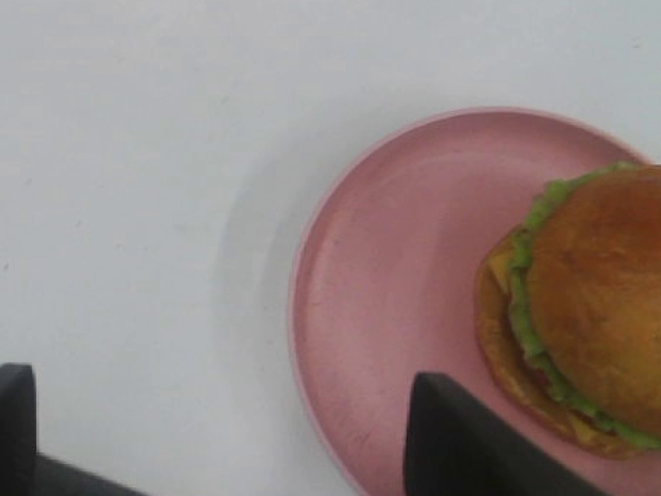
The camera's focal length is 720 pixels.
Is my end effector aligned on the pink plate located at (x=390, y=303) inside 2 inches?
A. Yes B. No
B.
how far is the burger located at (x=600, y=303) away from the gripper tips
A. 3.8 inches B. 7.5 inches
B.
How far forward is the pink plate located at (x=390, y=303), measured from the fingertips along where the gripper points?
A. 7.7 inches B. 2.7 inches C. 13.0 inches D. 4.6 inches
A.
